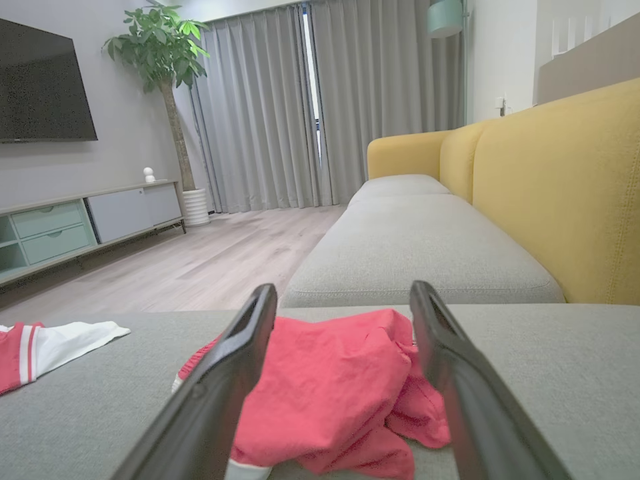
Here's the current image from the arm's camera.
Is point (x=109, y=48) farther from the camera than point (x=304, y=459), or is it the other way around? Reply in plain English.
Between point (x=304, y=459) and point (x=109, y=48), the one that lies farther from the camera is point (x=109, y=48).
What is the distance between the camera and point (x=203, y=121)? Reply in plain English.
The z-distance from the camera to point (x=203, y=121) is 3.99 metres.
Is the distance from the camera to point (x=280, y=397) greater than the distance to point (x=313, y=96)?
no
How far away from the viewer does point (x=155, y=107) sit? Reply in plain English.
Point (x=155, y=107) is at a depth of 3.41 metres.
How far back from the lens is point (x=331, y=50)? Reply in plain English.
From the viewpoint of this photo, point (x=331, y=50) is 3.52 metres away.
